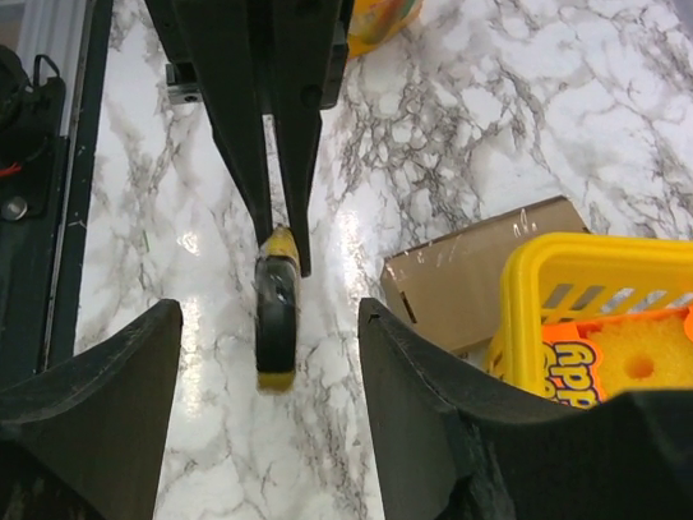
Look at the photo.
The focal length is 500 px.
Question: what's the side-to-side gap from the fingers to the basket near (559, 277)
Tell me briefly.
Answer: Best guess: 14.8 cm to the right.

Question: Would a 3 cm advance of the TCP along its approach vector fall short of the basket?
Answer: yep

